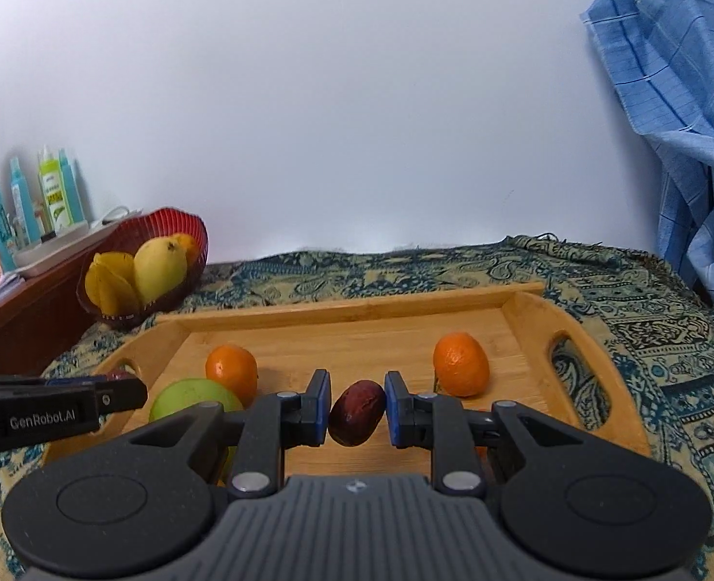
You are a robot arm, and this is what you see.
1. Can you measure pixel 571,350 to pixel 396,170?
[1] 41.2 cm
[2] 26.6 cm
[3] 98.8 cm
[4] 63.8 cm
[1] 41.2 cm
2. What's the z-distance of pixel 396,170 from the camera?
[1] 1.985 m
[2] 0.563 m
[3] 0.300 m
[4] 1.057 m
[2] 0.563 m
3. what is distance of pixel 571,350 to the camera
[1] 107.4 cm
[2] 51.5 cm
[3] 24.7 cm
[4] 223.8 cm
[3] 24.7 cm
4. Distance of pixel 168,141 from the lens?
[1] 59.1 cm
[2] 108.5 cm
[1] 59.1 cm
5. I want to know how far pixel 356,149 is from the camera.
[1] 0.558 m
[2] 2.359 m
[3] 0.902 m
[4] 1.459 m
[1] 0.558 m
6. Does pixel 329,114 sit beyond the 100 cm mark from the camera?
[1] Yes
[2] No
[2] No
